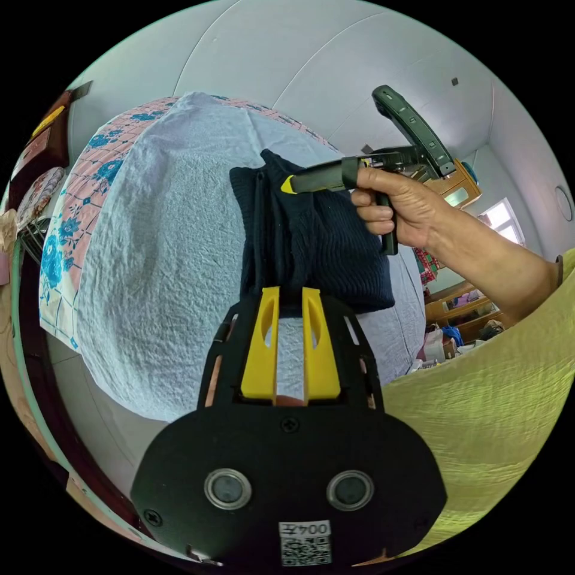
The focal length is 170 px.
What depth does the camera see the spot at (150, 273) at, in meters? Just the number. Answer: 0.135
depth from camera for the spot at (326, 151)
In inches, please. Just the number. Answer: 25.3
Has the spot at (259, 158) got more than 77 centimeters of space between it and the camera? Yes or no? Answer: no
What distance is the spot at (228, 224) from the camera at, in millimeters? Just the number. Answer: 213
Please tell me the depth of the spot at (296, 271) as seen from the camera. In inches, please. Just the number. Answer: 8.1
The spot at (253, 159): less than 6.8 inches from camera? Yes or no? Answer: no
